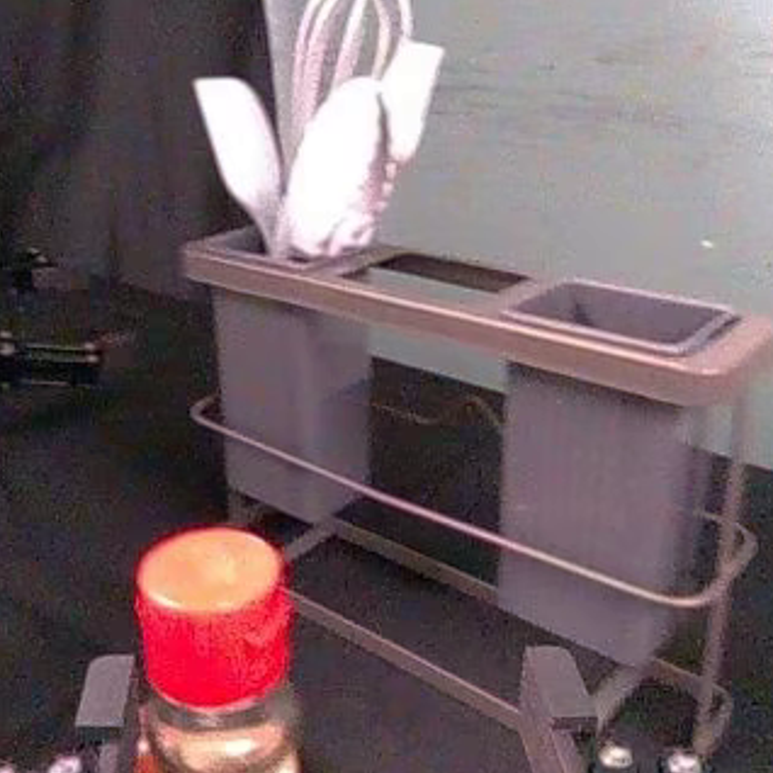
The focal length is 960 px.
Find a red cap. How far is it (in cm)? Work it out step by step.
Position in the image: (212, 608)
Opposite edges: (212, 528), (212, 706)
Span in the image = 706 - 528 = 178 px
Actual span ≈ 3.6 cm
Depth = focal length × actual span / span in the image = 960 × 3.6 / 178 = 19.4 cm
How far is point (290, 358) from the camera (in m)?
0.408
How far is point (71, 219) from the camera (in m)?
1.066
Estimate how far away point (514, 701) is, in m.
0.384
